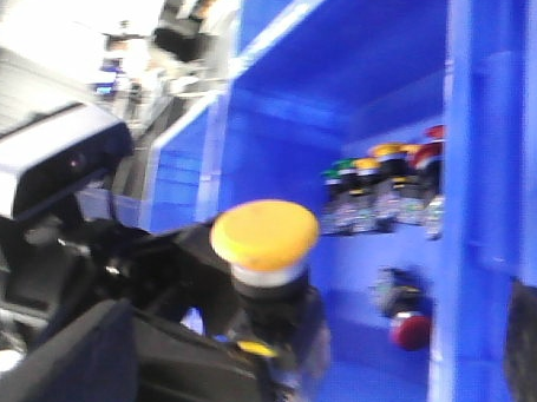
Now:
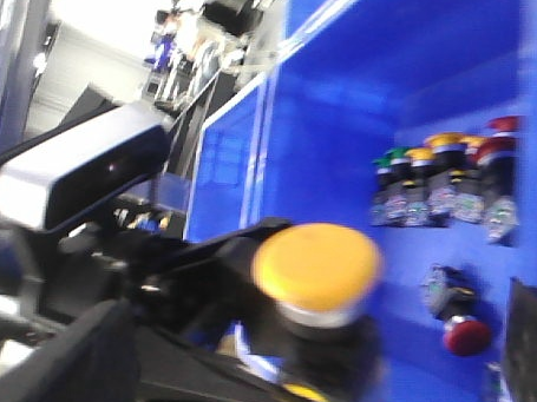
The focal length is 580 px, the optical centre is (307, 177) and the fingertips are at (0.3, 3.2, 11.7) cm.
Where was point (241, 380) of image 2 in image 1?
[196, 342]
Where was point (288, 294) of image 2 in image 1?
[238, 256]
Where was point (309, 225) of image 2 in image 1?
[257, 202]
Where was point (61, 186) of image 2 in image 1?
[29, 176]
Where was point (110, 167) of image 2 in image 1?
[73, 163]
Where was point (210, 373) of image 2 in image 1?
[168, 338]
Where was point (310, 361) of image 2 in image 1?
[259, 321]
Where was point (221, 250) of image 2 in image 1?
[178, 237]
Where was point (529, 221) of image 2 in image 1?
[450, 201]
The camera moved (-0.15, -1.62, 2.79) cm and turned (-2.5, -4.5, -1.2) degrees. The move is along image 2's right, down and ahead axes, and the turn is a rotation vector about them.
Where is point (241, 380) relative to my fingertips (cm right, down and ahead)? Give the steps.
Match in image 1: (196, 342)
Lens distortion: small
Without the rotation = (196, 342) rotated by (2.5, 4.5, 1.2) degrees = (241, 311)
Disparity in y = 311 - 380 = -69 px
Pixels from centre = 311 - 177 = 134 px
Depth = (focal length * move down - pixels from centre * move ahead) / disparity = (580 * (-1.62) - 134 * 2.79) / (-69) = (-939.6 - 373.86) / (-69) = -1313.46 / (-69) = 19.0 cm
Right of the camera = (x - centre x) * depth / focal length = (241 - 307) * 19.0 / 580 = -2.2 cm
Down from the camera = (y - centre y) * depth / focal length = (380 - 177) * 19.0 / 580 = 6.7 cm
Offset = (right, down, depth) - fingertips = (-2.2, 6.7, 19.0) - (0.3, 3.2, 11.7) = (-2.5, 3.5, 7.3) cm
Between the fingers? no
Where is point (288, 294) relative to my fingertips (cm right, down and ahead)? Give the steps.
Match in image 1: (238, 256)
Lens distortion: small
Without the rotation = (238, 256) rotated by (2.5, 4.5, 1.2) degrees = (283, 229)
Disparity in y = 229 - 294 = -65 px
Pixels from centre = 229 - 177 = 52 px
Depth = (focal length * move down - pixels from centre * move ahead) / disparity = (580 * (-1.62) - 52 * 2.79) / (-65) = (-939.6 - 145.08) / (-65) = -1084.68 / (-65) = 16.7 cm
Right of the camera = (x - centre x) * depth / focal length = (288 - 307) * 16.7 / 580 = -0.5 cm
Down from the camera = (y - centre y) * depth / focal length = (294 - 177) * 16.7 / 580 = 3.4 cm
Offset = (right, down, depth) - fingertips = (-0.5, 3.4, 16.7) - (0.3, 3.2, 11.7) = (-0.8, 0.2, 5.0) cm
Between the fingers? no
